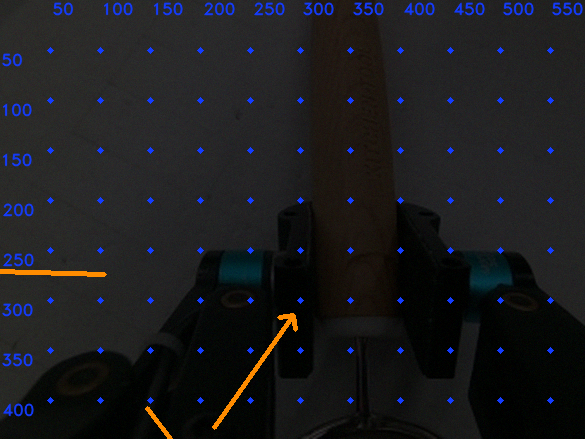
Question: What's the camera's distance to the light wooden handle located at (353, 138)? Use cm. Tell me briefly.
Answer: Looks like 8.3 centimeters.

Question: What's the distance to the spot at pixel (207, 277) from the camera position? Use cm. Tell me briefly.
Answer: I'd say 7.9 centimeters.

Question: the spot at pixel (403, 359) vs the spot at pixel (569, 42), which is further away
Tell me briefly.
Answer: The spot at pixel (569, 42), it's more distant.

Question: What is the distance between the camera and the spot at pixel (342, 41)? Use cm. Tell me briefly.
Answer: Estimated at 8.9 centimeters.

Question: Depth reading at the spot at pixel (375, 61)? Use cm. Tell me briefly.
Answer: About 8.9 centimeters from the camera.

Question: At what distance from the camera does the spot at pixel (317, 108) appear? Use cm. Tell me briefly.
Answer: The camera is 8.9 centimeters from the spot at pixel (317, 108).

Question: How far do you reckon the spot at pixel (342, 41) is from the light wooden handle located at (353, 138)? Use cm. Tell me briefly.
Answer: approx 2.4 centimeters

